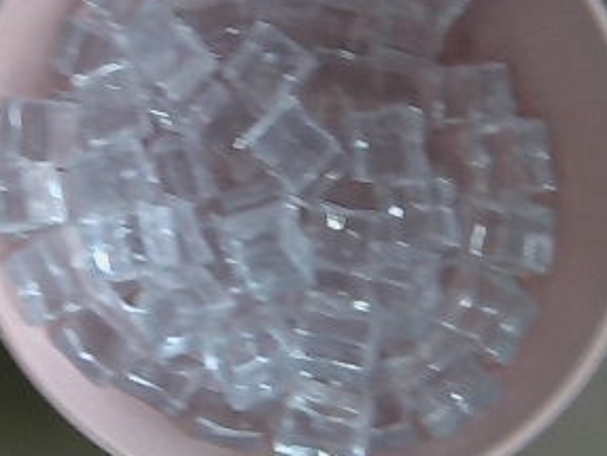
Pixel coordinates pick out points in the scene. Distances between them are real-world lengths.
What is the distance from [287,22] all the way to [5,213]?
5.07 inches

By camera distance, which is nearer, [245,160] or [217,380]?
[217,380]

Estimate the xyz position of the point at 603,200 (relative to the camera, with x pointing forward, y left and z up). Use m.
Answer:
(0.328, -0.094, 0.009)

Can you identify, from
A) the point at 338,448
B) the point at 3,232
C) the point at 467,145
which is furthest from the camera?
the point at 467,145

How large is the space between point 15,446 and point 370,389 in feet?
0.472

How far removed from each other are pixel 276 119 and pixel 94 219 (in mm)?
81

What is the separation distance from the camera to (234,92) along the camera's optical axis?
37.4cm

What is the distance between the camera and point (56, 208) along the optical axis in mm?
333

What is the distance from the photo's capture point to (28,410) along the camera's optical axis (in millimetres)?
385

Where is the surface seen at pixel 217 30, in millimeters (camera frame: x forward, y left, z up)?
(367, 32, 74)

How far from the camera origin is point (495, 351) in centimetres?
34.2

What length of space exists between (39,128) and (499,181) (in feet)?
0.531

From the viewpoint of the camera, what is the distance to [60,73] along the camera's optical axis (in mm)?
336

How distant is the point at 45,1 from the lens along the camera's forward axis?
316 mm

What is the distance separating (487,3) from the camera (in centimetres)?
35.1

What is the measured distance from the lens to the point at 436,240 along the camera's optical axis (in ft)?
1.210

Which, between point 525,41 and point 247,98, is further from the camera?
point 247,98

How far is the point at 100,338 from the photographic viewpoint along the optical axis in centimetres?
33.8

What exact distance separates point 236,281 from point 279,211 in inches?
1.22

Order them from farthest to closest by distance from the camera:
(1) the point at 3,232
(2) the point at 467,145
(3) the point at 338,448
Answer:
(2) the point at 467,145, (3) the point at 338,448, (1) the point at 3,232

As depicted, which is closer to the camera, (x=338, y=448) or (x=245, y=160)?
(x=338, y=448)

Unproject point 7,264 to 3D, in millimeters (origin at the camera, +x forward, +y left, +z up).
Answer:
(311, 96, -12)

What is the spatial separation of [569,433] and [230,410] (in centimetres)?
12.7
